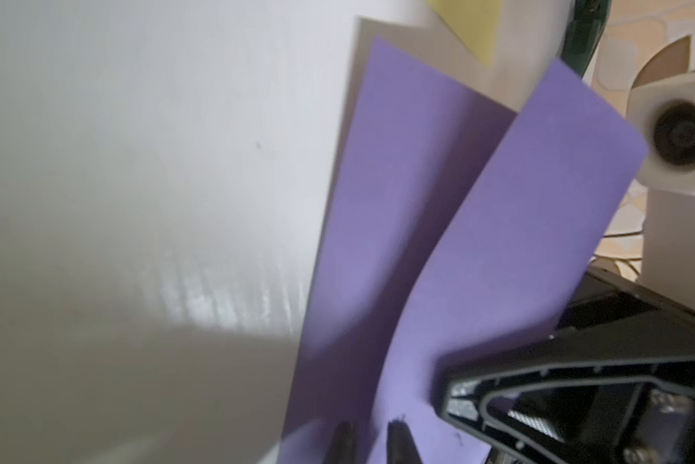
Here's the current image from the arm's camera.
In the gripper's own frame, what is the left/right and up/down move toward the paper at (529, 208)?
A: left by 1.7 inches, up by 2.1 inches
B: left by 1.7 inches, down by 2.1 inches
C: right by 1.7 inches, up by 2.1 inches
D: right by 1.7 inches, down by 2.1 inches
C
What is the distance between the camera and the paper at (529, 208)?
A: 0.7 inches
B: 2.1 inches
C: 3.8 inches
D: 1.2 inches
C
